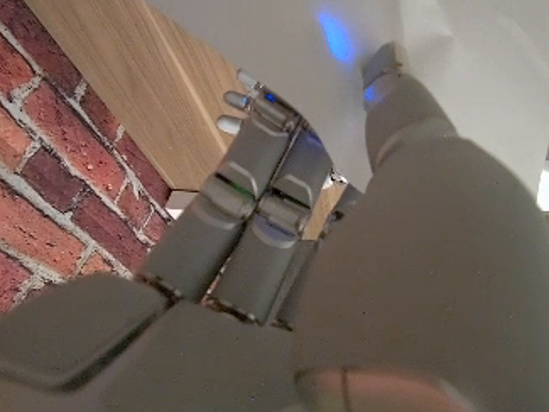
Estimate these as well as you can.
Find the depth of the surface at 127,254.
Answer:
About 29 in
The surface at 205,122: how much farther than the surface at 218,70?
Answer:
About 4 in
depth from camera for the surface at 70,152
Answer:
About 24 in
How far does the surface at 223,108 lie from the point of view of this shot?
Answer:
About 24 in
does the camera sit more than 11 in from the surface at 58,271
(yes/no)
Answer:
Yes
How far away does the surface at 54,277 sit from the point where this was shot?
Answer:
About 24 in
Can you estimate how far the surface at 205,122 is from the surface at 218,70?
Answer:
About 4 in
